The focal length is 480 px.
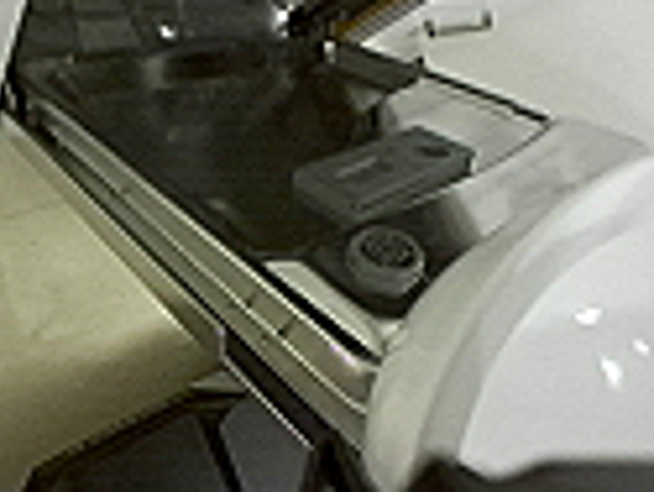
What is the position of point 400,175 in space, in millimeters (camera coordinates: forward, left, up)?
(465, -69, 68)

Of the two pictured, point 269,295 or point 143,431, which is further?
point 143,431

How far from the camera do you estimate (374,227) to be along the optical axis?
0.347 metres

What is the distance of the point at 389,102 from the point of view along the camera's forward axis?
28.76 inches

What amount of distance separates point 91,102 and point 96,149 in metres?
0.205

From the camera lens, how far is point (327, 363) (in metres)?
0.299

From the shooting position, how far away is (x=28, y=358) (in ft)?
2.445

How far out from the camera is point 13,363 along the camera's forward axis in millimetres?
730

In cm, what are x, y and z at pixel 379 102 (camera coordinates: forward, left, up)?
(73.2, -7.8, 21.9)

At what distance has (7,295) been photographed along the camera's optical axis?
739mm

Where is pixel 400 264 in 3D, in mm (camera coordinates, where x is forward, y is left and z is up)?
(318, -47, -12)

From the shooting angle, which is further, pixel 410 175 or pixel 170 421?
pixel 170 421

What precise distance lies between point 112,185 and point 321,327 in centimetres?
26.8

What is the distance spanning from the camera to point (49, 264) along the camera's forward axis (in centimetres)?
78.6

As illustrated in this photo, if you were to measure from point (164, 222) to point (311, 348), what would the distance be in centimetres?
17.3

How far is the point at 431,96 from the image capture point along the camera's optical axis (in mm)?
751

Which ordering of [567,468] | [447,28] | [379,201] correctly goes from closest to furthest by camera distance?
[567,468], [379,201], [447,28]

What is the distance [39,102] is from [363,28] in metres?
0.591

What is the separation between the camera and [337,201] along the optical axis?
16.65 inches

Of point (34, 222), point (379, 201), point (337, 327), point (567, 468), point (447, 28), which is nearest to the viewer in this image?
point (567, 468)

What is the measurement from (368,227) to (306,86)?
0.486 metres

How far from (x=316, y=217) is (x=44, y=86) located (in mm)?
397

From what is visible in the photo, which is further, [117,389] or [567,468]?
[117,389]
